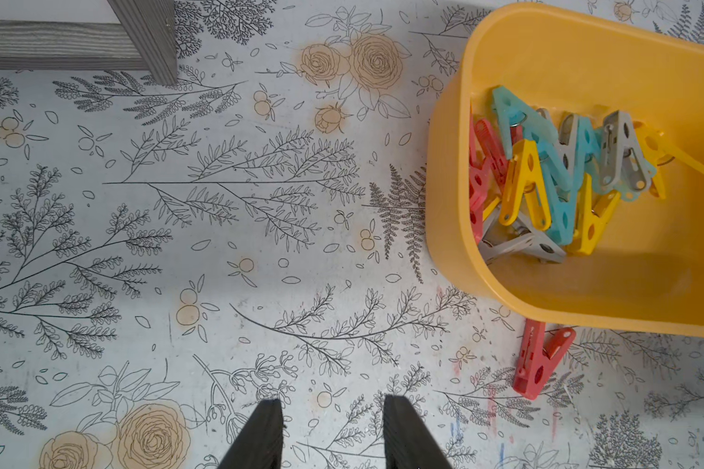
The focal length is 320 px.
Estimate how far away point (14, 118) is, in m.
0.182
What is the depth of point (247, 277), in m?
0.193
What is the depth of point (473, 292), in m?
0.186
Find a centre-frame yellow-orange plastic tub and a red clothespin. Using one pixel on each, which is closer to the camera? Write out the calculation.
Centre-frame yellow-orange plastic tub: pixel (675, 273), depth ~ 23.9 cm
Red clothespin: pixel (537, 361), depth ~ 20.2 cm
Compare the depths: 20.2 < 23.9
Closer: red clothespin
